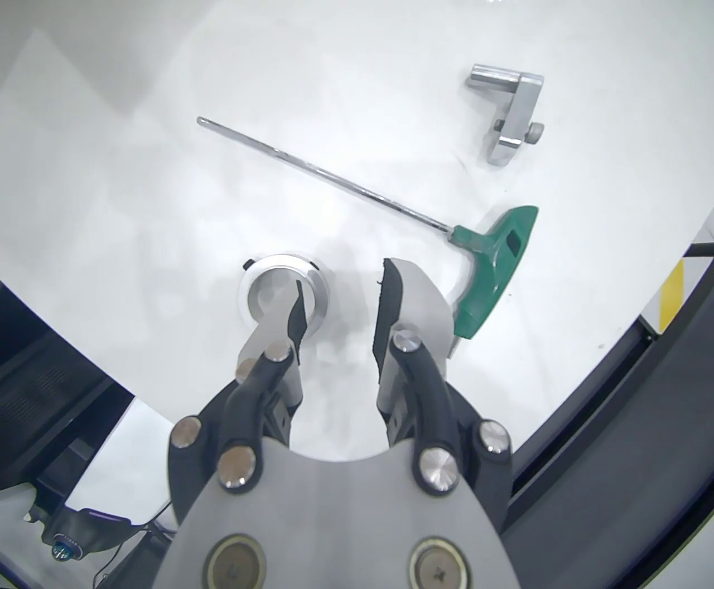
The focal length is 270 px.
**Question:** Is point (x=64, y=352) less than 20 centimetres away from where the picture was taken?
[a] No
[b] Yes
**Answer:** [a]

**Question:** Farther one, point (x=217, y=186) or point (x=396, y=332)?
[a] point (x=396, y=332)
[b] point (x=217, y=186)
**Answer:** [b]

**Question:** Give me the depth of point (x=479, y=26).
[a] 8 centimetres
[b] 13 centimetres
**Answer:** [b]

**Question:** Is the camera more than 30 centimetres away from point (x=134, y=165)?
[a] Yes
[b] No
**Answer:** [b]

**Question:** Report the depth difference of point (x=476, y=25) with respect to point (x=461, y=412).
[a] 3 centimetres
[b] 6 centimetres
[c] 13 centimetres
[d] 28 centimetres
**Answer:** [b]

**Question:** Give an estimate of the distance between point (x=217, y=186) and point (x=476, y=25).
[a] 31 centimetres
[b] 17 centimetres
**Answer:** [b]

**Question:** Measure how far point (x=134, y=165) and point (x=64, y=352) are from each other.
[a] 29 centimetres
[b] 16 centimetres
[c] 95 centimetres
[d] 53 centimetres
**Answer:** [d]

